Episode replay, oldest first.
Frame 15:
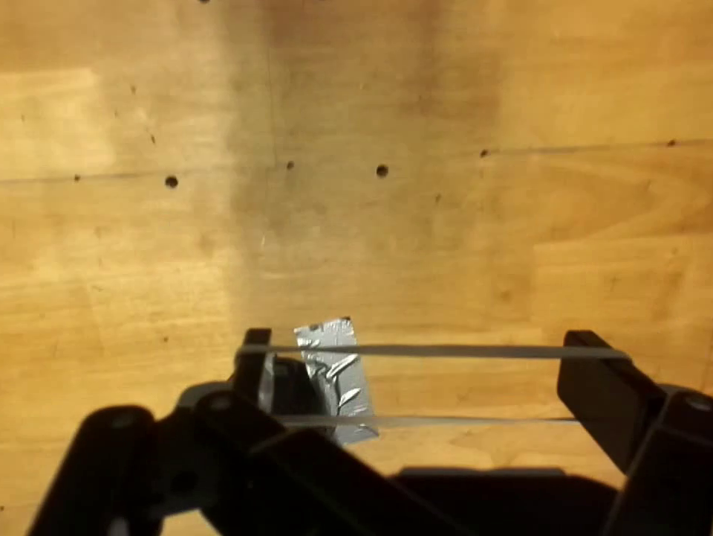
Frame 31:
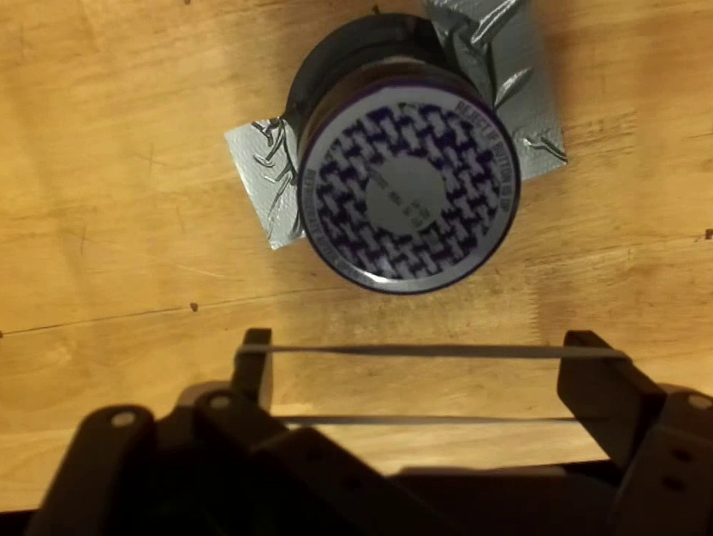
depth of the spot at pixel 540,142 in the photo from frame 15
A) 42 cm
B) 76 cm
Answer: A)
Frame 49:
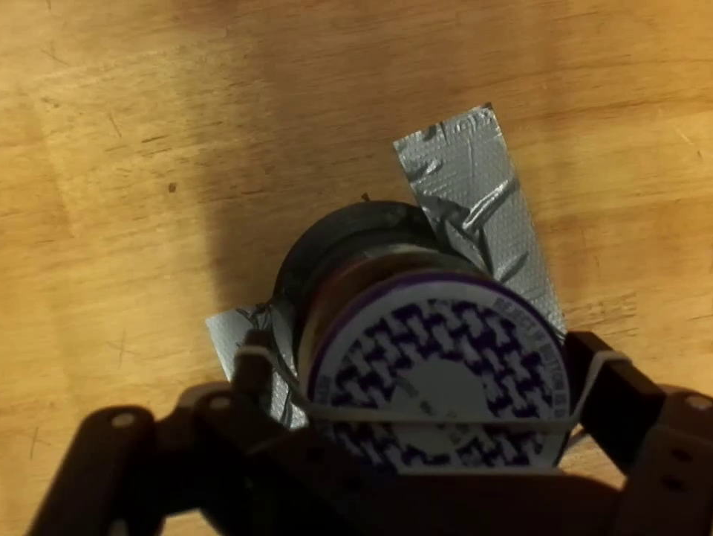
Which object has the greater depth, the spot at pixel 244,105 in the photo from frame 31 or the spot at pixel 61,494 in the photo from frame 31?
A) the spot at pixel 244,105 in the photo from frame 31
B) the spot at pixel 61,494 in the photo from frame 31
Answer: A)
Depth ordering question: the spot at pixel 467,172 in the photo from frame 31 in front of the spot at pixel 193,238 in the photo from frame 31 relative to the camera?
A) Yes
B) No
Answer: A)
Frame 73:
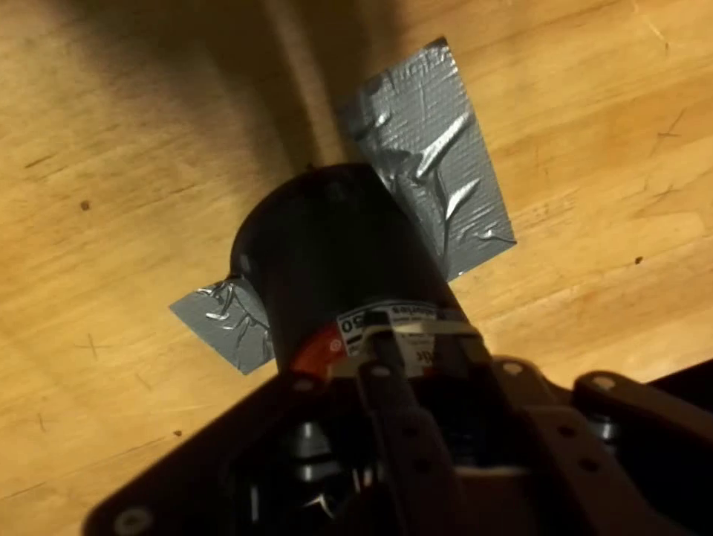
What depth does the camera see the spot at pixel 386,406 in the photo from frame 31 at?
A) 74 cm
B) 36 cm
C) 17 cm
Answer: B)
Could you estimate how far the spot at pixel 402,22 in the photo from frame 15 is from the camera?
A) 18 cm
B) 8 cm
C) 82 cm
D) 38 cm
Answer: D)
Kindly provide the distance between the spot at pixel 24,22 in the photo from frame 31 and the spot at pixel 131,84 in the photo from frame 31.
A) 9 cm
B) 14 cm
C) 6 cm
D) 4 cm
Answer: C)
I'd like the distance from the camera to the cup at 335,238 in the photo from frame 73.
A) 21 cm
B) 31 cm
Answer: A)
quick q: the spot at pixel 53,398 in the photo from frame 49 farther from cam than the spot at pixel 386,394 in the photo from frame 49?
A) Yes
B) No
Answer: A)
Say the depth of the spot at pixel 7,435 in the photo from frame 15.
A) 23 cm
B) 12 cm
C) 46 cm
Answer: C)
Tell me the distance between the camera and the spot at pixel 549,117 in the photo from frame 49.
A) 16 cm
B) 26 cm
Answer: B)
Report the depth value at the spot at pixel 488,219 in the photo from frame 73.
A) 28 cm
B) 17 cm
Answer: A)
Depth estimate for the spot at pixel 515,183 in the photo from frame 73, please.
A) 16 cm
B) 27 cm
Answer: B)
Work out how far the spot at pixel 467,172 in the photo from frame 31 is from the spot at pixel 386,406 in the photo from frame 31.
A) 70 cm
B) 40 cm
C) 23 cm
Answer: C)
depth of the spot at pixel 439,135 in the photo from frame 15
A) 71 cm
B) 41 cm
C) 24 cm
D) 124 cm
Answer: B)
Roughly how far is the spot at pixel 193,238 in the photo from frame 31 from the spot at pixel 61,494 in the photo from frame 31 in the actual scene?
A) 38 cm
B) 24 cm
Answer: B)
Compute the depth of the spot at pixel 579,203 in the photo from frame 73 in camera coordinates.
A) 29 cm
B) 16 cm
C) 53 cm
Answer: A)
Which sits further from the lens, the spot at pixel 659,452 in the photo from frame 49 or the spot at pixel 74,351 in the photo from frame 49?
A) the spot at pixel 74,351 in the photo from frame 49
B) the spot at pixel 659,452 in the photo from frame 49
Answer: A)
